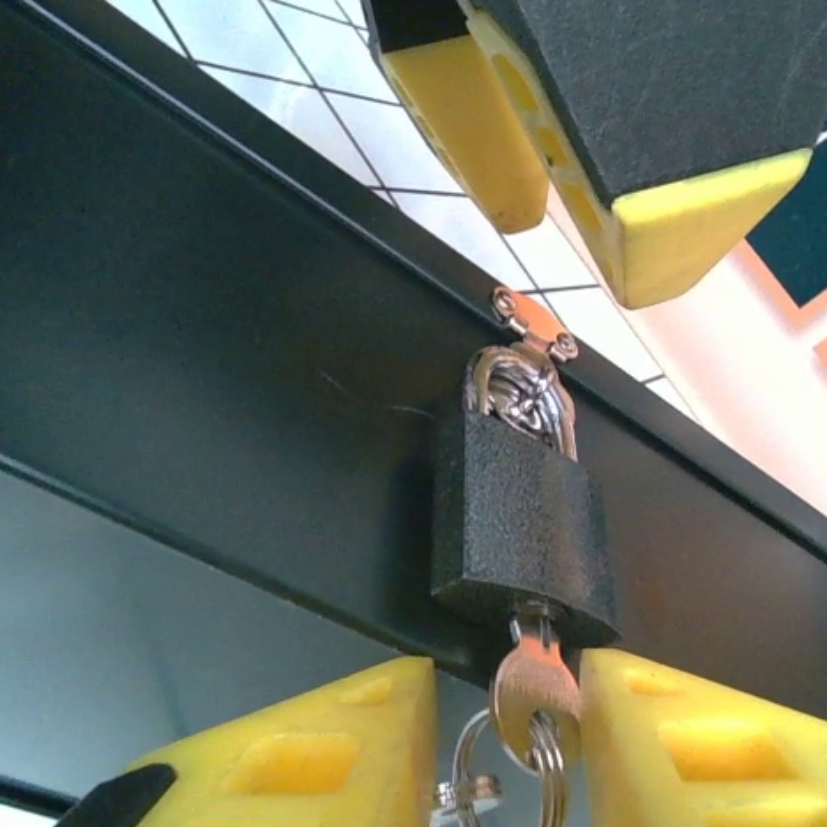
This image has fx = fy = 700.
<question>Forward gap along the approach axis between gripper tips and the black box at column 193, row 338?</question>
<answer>Approx. 2.7 cm</answer>
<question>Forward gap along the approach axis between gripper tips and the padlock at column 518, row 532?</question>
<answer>Approx. 1.3 cm</answer>
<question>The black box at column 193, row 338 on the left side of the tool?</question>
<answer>Yes</answer>
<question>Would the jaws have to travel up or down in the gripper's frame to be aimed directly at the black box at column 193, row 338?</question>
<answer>Up</answer>
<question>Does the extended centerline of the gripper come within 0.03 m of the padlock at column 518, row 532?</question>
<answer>Yes</answer>
